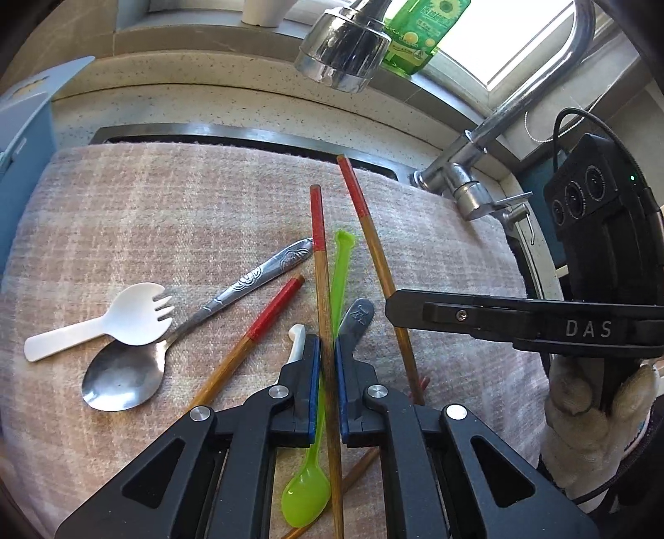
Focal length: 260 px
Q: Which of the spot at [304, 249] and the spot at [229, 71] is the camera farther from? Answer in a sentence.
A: Between the spot at [304, 249] and the spot at [229, 71], the one lying at greater depth is the spot at [229, 71].
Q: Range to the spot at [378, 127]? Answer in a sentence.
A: Relative to the camera, the spot at [378, 127] sits at a depth of 332 millimeters.
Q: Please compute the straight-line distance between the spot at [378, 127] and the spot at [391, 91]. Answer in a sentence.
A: The spot at [378, 127] and the spot at [391, 91] sit about 62 millimeters from each other.
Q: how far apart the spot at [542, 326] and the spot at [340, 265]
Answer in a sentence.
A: A straight line from the spot at [542, 326] to the spot at [340, 265] would be 120 millimeters long.
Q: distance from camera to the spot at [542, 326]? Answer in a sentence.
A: From where the picture was taken, the spot at [542, 326] is about 66 millimeters away.
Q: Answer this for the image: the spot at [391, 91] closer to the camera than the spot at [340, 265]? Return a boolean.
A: False
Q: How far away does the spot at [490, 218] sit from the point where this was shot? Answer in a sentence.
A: Measured from the camera, the spot at [490, 218] is 300 millimeters away.
